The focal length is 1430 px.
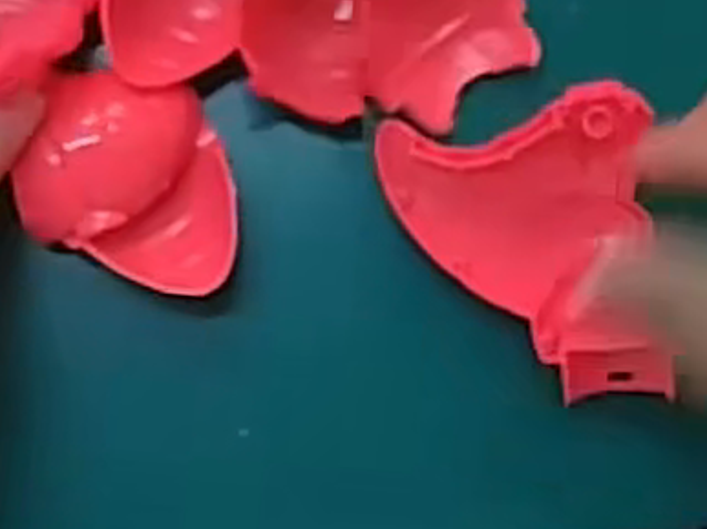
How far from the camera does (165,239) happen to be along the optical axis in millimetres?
309

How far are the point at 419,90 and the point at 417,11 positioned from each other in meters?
0.017

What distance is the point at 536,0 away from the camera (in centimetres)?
33.3

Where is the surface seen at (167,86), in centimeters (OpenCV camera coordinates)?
(-4.1, -3.9, 31.0)

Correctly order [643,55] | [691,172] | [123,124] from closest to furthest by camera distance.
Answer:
[691,172], [123,124], [643,55]

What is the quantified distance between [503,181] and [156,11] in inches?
3.34

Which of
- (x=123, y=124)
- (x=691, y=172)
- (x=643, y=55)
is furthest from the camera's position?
(x=643, y=55)

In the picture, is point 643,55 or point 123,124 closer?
point 123,124

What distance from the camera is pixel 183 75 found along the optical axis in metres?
0.311

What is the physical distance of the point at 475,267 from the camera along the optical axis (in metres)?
0.311

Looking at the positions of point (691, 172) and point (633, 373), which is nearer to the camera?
point (691, 172)

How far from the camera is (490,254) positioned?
31.2 cm

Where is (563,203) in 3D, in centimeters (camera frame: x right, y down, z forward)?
(4.6, -1.3, 31.4)

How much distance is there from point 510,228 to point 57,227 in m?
0.098

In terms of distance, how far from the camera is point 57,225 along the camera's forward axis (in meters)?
0.305

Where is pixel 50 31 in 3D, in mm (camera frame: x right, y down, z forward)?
(-62, -48, 290)

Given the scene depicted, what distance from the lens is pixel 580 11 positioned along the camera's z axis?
0.334m

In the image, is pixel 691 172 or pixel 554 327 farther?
pixel 554 327

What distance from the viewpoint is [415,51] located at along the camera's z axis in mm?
314

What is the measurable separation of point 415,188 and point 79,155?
7.3cm

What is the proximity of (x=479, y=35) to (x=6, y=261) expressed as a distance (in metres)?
0.119

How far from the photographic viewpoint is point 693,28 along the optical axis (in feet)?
1.109

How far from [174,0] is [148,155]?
3.5 centimetres
